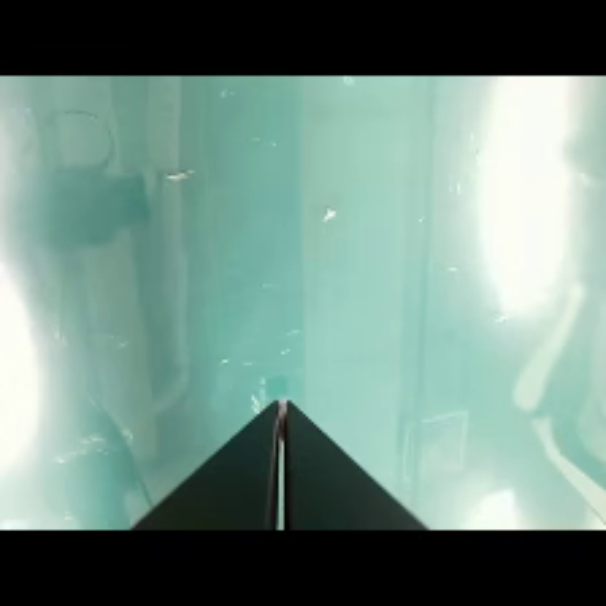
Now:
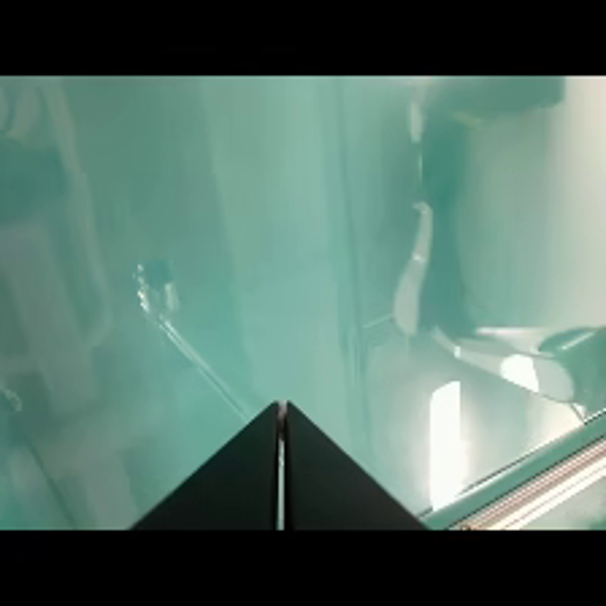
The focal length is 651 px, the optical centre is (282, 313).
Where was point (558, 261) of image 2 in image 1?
out of view
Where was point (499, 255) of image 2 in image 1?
out of view
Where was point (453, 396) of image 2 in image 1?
out of view
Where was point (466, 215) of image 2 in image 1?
out of view
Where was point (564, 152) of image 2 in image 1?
out of view
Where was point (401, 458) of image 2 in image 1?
out of view
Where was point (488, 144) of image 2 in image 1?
out of view
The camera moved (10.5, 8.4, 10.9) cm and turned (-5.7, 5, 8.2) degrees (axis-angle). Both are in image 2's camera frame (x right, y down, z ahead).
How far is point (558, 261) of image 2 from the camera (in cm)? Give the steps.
Match in image 1: out of view, so can't triangulate
Estimated depth ≈ 44.7 cm
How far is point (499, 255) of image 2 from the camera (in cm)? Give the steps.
Match in image 1: out of view, so can't triangulate
Estimated depth ≈ 41.8 cm
